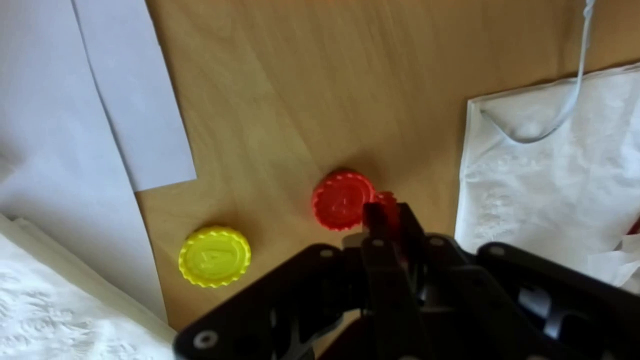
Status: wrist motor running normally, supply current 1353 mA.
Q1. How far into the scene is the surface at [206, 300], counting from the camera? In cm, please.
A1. ~18.2 centimeters

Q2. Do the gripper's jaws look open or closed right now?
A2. Mostly closed.

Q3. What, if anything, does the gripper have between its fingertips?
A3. It seems to be holding a small red object with a ridged edge.

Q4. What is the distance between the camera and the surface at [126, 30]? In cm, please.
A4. ~12.0 centimeters

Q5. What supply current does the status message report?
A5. The status message reports a supply current of 1353 mA.

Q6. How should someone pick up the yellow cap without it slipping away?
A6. Grip it gently by its ridged edge.

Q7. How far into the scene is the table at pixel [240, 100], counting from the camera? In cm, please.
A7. ~14.3 centimeters

